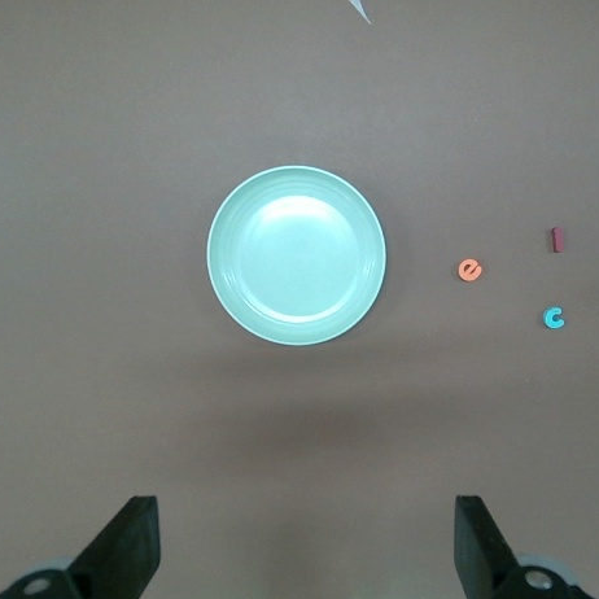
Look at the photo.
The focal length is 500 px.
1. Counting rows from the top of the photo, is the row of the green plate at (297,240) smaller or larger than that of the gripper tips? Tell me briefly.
The row number is smaller for the green plate at (297,240).
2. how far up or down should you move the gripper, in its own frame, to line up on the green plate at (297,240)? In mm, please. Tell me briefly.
It's 113 mm up in the gripper's frame.
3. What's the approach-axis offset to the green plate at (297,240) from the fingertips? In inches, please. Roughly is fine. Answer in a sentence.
The approach depth from the fingertips to the green plate at (297,240) is about 16 in.
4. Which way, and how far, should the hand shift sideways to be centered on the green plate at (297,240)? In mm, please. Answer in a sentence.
The left-right offset of the green plate at (297,240) with respect to the end effector is 38 mm left.
